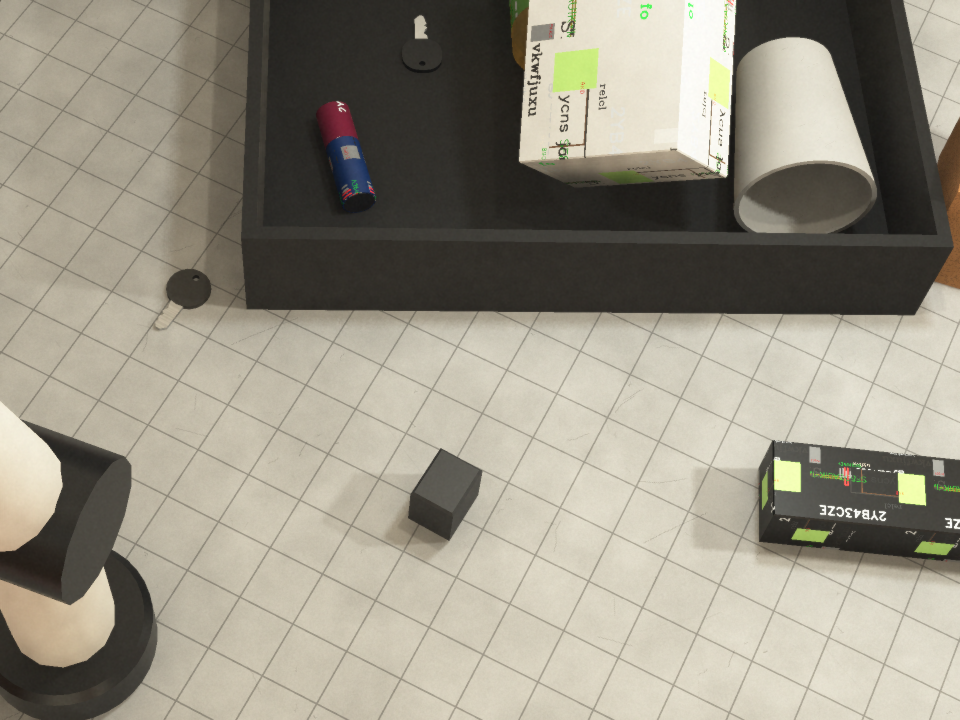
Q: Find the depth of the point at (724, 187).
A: Somewhere near 1066 mm.
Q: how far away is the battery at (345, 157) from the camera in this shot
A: The camera is 1030 mm from the battery at (345, 157).
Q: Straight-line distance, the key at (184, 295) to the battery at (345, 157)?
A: It's about 128 mm.
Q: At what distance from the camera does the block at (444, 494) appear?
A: The depth is 914 mm.
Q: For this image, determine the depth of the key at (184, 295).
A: The depth is 998 mm.
